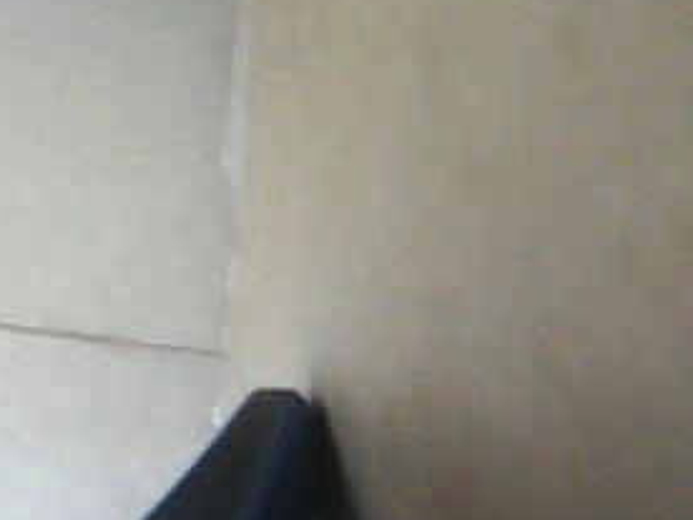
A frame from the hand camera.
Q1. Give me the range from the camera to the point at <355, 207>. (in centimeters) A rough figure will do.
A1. 11

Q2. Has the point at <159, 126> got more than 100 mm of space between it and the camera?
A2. Yes

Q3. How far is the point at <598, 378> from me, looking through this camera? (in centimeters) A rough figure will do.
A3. 6

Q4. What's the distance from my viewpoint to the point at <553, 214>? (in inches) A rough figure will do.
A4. 3

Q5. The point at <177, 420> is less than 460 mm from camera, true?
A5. Yes

